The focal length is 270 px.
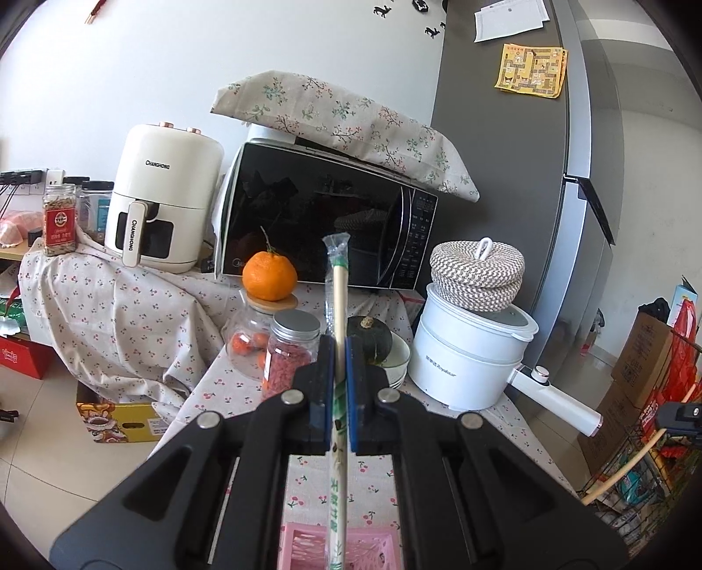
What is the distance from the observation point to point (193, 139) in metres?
0.410

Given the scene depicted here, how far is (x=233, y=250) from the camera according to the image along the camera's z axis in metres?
0.448

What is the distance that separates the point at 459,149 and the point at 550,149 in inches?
12.52

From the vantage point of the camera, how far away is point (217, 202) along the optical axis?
499mm

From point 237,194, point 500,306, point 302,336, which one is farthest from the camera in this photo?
point 237,194

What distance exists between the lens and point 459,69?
687 mm

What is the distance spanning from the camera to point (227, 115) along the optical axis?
1.067ft

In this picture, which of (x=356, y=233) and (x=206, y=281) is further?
(x=356, y=233)

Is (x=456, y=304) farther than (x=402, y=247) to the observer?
No

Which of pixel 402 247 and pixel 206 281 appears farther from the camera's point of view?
pixel 402 247

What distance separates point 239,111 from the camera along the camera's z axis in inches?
12.95

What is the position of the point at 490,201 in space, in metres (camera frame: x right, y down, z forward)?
(0.409, -0.201, 0.630)

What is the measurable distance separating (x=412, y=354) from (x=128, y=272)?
1.856 ft

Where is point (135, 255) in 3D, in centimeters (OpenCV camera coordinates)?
(-35.4, -3.4, 37.1)

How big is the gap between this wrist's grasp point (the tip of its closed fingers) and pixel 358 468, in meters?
0.246

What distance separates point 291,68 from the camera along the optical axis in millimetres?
655

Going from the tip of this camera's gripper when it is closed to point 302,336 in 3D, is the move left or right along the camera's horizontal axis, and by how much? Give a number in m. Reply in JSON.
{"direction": "left", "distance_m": 0.041}

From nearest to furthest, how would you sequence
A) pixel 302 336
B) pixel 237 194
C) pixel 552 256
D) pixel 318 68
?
pixel 302 336 < pixel 237 194 < pixel 552 256 < pixel 318 68

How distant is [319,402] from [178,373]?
514 millimetres

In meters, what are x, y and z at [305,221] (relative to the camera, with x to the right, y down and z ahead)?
(-0.062, -0.100, 0.491)

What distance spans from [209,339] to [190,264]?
163mm

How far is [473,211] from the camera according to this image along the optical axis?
68.2 cm

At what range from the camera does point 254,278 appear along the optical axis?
0.367 m

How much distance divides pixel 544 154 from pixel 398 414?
0.717 meters

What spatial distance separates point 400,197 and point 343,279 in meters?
0.466

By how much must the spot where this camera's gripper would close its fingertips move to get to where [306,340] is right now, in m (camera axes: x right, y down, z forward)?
(-0.036, 0.039, 0.167)

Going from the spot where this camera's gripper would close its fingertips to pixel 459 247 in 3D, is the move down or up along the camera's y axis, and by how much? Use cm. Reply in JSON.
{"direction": "up", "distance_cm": 8.5}
